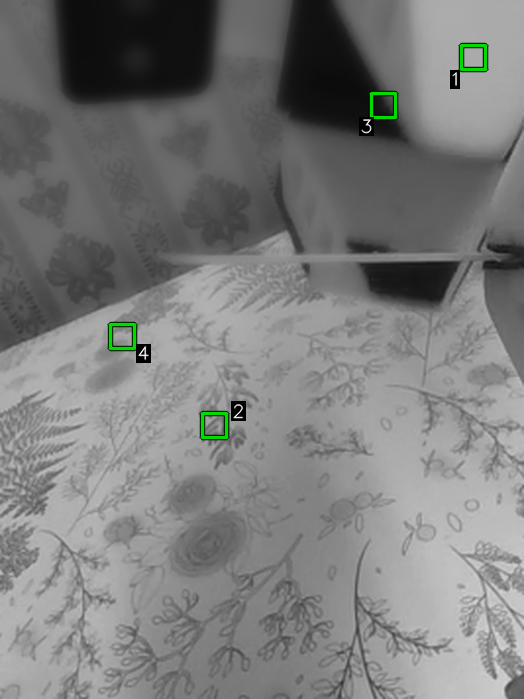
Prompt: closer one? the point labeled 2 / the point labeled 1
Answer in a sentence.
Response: The point labeled 1 is nearer.

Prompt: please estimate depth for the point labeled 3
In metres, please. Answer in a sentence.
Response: I'd say 0.193 metres.

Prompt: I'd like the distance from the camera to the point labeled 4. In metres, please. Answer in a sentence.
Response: The camera is 0.605 metres from the point labeled 4.

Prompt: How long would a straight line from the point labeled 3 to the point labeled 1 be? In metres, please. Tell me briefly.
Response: Straight line: 0.076 metres.

